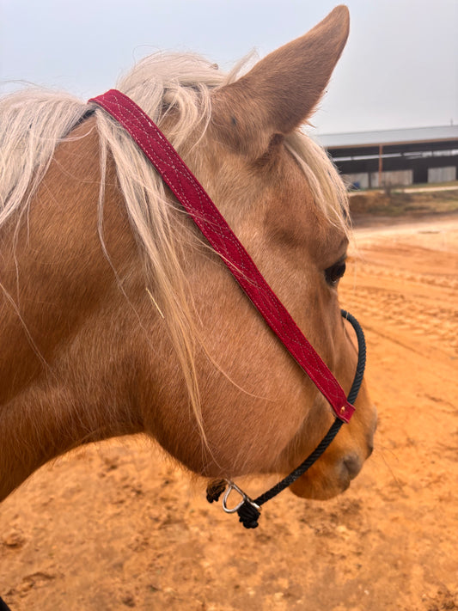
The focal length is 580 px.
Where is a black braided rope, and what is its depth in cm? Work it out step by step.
Location: (248, 505)
Edge pixels: (241, 522), (365, 342)
Size in the image = sqrt((365 - 241)^2 + (522 - 342)^2) = 219 px
Real size: about 27.0 cm
Depth = focal length * real size / size in the image = 580 * 27.0 / 219 = 71.5 cm
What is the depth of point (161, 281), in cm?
52.0
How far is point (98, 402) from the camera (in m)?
0.56
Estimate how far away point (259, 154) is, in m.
0.55
